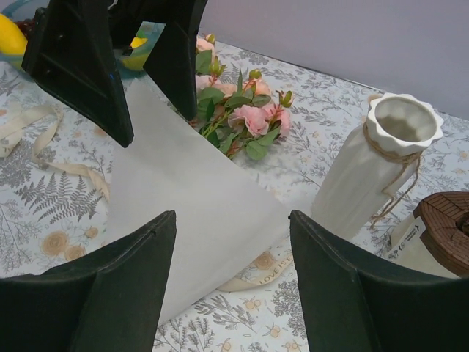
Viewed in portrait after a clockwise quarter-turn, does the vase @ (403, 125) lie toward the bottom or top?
Bottom
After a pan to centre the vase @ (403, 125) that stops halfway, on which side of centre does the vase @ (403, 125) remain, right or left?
Right
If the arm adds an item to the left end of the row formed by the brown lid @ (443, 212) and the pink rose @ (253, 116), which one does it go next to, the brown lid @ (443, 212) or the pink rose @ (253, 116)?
The pink rose
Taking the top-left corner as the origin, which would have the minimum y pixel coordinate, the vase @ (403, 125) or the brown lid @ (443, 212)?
The vase
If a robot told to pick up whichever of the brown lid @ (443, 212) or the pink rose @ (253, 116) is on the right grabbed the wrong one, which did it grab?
The pink rose
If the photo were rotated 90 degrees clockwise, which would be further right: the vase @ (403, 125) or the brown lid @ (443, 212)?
The vase
